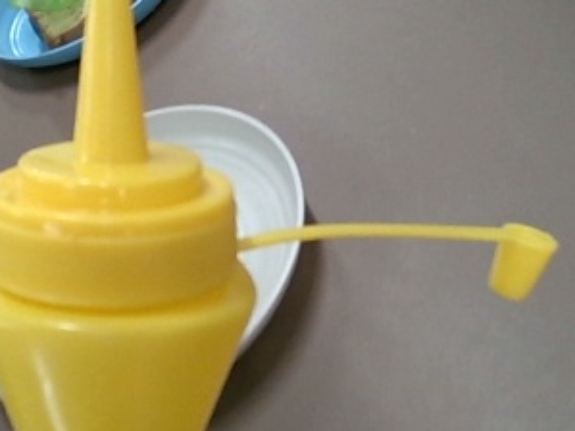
<question>If I'm looking through this camera, how far away is the point at (320, 56)?</question>
<answer>46.7 cm</answer>
<question>Could you estimate how far the point at (64, 253) is from the camera?</question>
<answer>10.0 cm</answer>
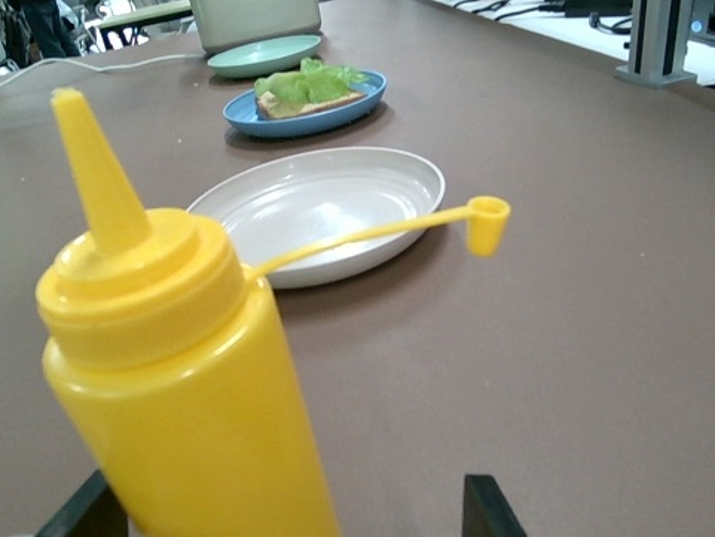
<question>If I'm looking through this camera, how far away is the point at (381, 494)?</question>
<answer>22.9 cm</answer>
<question>Could you estimate how far the point at (550, 45) is from the camera?</question>
<answer>80.2 cm</answer>
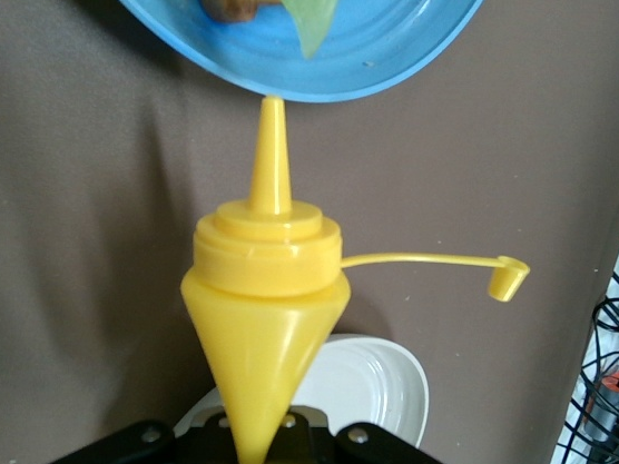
<question>If I'm looking through this camera, how far away is the point at (529, 266)?</question>
<answer>36.0 cm</answer>
<question>Could you estimate how far the point at (205, 427) is from the camera?</question>
<answer>11.4 cm</answer>
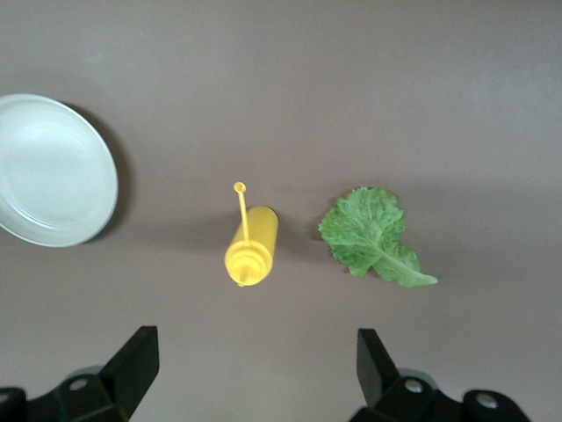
<question>If I'm looking through this camera, how far away is the point at (138, 77)?</question>
<answer>42.7 cm</answer>
<question>Could you estimate how far the point at (46, 287) is from the camera?</question>
<answer>51.5 cm</answer>
